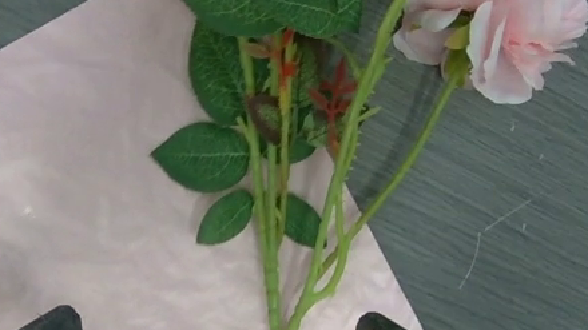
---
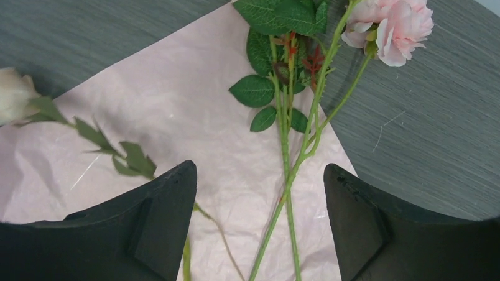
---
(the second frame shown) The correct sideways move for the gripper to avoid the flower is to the left.
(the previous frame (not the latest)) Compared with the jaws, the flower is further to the right in the image.
